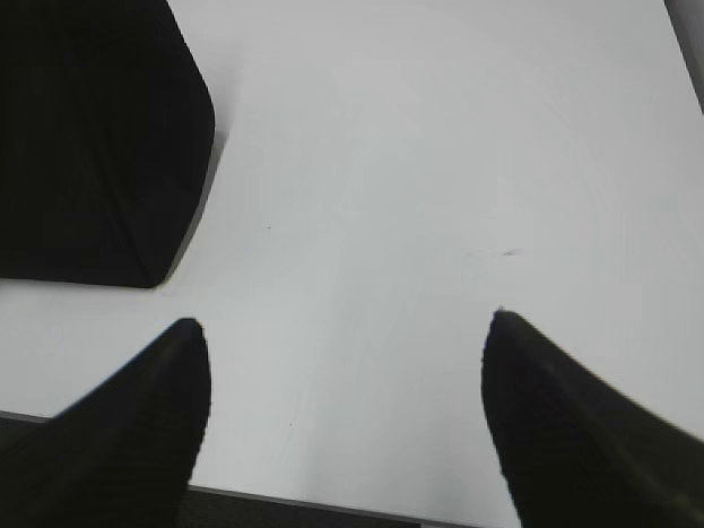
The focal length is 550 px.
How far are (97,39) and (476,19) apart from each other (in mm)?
376

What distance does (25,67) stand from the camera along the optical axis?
0.885 ft

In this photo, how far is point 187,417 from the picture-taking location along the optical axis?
10.6cm

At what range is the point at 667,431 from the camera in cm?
7.8

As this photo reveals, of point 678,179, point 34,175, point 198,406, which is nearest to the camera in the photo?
point 198,406

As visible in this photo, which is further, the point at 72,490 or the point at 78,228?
the point at 78,228

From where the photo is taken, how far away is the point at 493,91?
0.484 metres

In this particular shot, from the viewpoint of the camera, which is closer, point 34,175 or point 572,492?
point 572,492

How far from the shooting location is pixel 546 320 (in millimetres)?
365

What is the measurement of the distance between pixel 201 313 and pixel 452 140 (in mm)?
241

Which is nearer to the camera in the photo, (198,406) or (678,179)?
(198,406)

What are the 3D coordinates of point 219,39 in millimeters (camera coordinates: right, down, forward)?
(-123, -209, 513)

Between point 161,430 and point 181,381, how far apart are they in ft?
0.033

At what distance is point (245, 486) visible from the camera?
12.12 inches

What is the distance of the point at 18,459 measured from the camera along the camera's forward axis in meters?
0.071

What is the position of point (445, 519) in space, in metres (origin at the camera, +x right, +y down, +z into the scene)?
(0.050, 0.135, 0.301)

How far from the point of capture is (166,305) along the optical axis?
14.43 inches

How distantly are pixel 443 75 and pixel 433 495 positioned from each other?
0.351 metres

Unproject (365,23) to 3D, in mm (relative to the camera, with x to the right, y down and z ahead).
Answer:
(13, -233, 532)

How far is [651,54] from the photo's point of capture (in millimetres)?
515

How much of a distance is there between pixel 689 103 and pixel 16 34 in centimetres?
50.5

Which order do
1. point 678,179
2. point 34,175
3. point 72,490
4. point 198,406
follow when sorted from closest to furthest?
1. point 72,490
2. point 198,406
3. point 34,175
4. point 678,179

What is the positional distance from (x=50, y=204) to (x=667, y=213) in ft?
1.379
